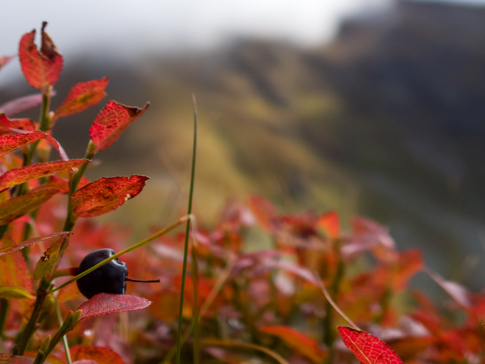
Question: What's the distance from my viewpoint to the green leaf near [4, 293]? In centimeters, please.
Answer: 9.6cm

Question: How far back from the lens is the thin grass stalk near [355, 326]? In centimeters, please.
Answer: 9.4cm

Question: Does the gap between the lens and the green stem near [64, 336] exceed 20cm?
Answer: no

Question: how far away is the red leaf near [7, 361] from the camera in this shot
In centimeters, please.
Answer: 8.8cm

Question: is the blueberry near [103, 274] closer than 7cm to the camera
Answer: no

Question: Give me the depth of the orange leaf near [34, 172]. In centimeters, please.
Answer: 8.5cm

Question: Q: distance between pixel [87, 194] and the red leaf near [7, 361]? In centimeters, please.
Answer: 2.8cm

